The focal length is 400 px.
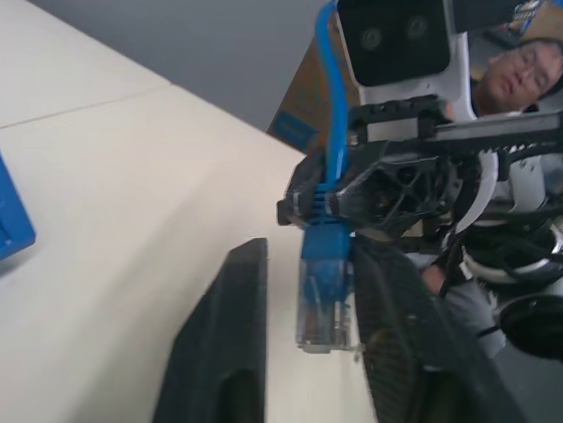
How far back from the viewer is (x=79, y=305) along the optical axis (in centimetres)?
22.4

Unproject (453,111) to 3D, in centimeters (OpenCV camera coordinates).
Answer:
(6.7, -3.9, 15.4)

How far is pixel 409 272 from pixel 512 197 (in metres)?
0.212

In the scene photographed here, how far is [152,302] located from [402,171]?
184mm

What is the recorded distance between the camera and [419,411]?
6.3 cm

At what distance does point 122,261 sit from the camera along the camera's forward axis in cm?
26.5

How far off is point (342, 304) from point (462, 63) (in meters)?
0.106

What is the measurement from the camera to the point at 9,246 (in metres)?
0.199

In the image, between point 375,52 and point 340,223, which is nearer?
point 340,223

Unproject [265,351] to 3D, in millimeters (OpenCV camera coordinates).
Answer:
(-3, 24, 67)

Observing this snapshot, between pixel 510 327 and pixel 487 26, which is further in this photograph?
pixel 510 327

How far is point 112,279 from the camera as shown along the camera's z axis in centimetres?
25.0

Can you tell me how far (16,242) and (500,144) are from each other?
8.82 inches

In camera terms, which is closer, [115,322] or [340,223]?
[340,223]

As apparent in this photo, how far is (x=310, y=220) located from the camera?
0.348ft

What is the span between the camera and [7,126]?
1.094 ft

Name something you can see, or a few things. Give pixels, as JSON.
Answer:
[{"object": "person", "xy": [517, 67]}]

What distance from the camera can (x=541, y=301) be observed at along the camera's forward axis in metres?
0.287
